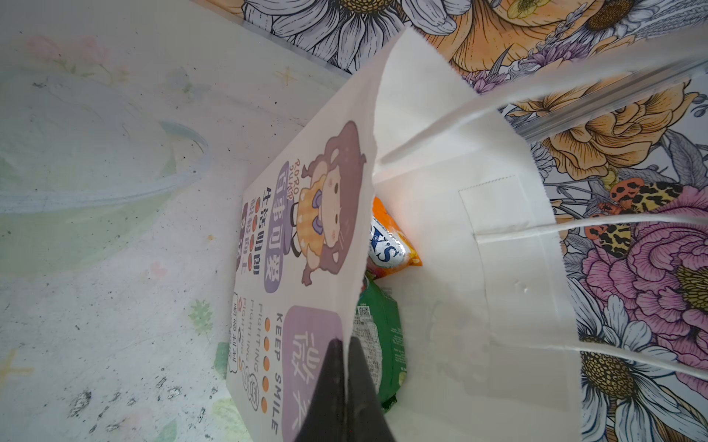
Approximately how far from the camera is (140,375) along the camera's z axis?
0.24 metres

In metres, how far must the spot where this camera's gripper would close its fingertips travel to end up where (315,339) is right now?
0.02

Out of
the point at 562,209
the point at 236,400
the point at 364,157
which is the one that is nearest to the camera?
the point at 364,157

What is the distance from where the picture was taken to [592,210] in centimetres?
55.1

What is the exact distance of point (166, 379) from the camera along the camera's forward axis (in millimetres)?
253

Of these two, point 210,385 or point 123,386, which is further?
point 210,385

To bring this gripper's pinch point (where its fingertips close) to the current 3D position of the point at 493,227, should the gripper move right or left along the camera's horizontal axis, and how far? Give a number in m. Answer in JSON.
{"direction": "right", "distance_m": 0.123}

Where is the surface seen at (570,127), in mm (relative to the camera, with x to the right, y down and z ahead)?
(545, -193, 599)

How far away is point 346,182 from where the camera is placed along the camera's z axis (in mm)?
113

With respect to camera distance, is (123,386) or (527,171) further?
(123,386)

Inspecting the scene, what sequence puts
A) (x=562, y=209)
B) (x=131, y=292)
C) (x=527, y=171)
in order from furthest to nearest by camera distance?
(x=562, y=209), (x=131, y=292), (x=527, y=171)

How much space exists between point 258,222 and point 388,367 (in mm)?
173

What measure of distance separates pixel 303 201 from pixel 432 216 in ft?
0.45

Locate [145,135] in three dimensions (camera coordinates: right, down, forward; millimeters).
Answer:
(-231, -83, 288)

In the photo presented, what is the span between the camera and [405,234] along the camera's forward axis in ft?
0.84

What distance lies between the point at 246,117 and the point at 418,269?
29.9 centimetres

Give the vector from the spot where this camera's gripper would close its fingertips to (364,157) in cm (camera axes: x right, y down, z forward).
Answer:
(0.9, -7.2, 0.7)

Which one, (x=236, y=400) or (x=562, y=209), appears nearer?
(x=236, y=400)

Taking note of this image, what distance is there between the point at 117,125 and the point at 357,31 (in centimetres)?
36.9

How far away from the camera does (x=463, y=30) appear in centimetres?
41.9

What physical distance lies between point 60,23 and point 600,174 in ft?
3.03

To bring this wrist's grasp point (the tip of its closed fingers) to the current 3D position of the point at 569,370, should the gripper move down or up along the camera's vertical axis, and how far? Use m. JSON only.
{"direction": "down", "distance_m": 0.055}

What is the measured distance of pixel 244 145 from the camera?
1.134 feet

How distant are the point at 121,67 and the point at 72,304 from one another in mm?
245

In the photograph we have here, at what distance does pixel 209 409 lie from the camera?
26.5 centimetres

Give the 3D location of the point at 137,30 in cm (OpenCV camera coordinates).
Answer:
(-25.6, -21.1, 30.6)

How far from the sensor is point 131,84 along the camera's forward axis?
0.956ft
